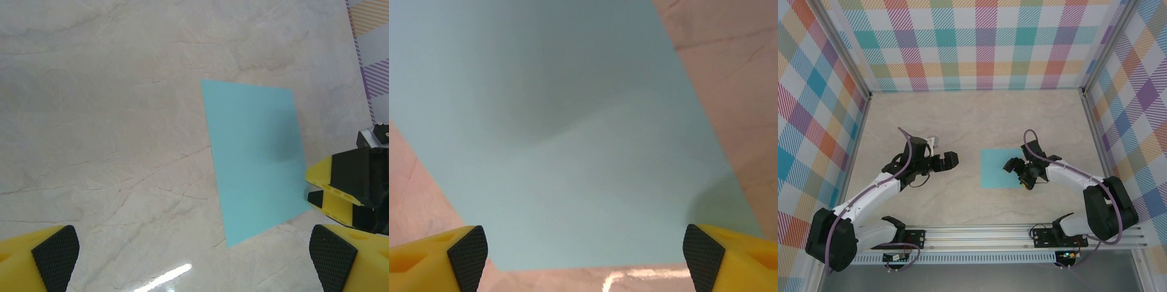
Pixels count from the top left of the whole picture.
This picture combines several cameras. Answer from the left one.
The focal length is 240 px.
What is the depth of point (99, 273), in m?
0.182
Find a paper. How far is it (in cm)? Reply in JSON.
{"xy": [255, 158], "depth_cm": 30.9}
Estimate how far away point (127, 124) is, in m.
0.214
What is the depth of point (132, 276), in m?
0.196
